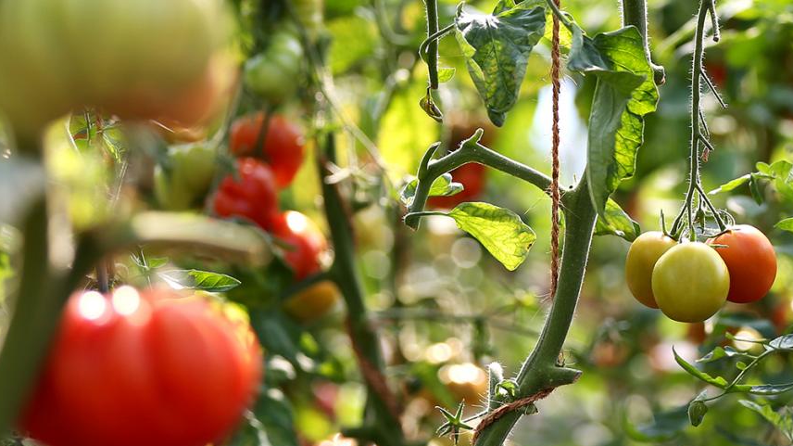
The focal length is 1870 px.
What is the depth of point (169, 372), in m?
0.708
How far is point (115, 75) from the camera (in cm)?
67.2
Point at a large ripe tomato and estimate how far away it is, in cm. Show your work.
Position in the image: (141, 380)
Opposite edges: (23, 411), (256, 351)
Size in pixels = √((256 − 23)² + (411 − 351)²) = 241 px
True size ≈ 9.1 cm
Distance from the camera = focal length × true size ÷ size in pixels = 1870 × 9.1 ÷ 241 = 70.6 cm
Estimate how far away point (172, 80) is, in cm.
68.2
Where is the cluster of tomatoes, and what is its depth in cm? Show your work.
Position in the image: (700, 272)
Opposite edges: (628, 278), (775, 264)
Size in pixels = √((775 − 628)² + (278 − 264)²) = 148 px
True size ≈ 8.8 cm
Distance from the camera = focal length × true size ÷ size in pixels = 1870 × 8.8 ÷ 148 = 111.2 cm
